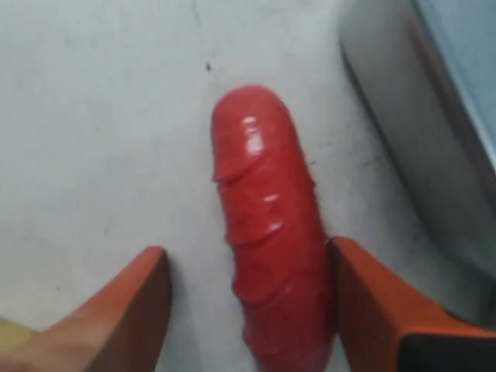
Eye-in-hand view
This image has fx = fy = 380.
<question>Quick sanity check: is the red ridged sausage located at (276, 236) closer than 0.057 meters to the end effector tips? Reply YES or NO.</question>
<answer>YES.</answer>
